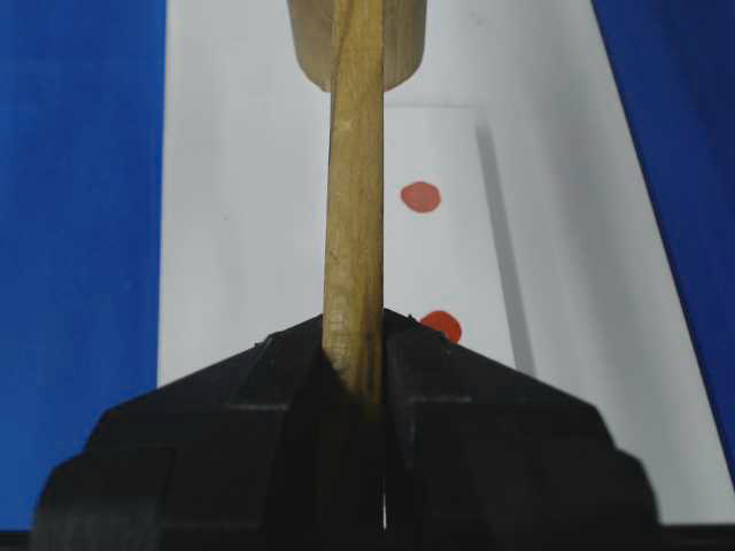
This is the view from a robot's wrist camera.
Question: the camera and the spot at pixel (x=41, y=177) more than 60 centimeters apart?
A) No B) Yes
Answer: A

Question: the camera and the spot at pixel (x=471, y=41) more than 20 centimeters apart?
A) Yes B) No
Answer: A

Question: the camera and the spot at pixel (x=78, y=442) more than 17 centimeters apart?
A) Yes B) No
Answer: A

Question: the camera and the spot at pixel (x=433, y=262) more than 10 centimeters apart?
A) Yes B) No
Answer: A

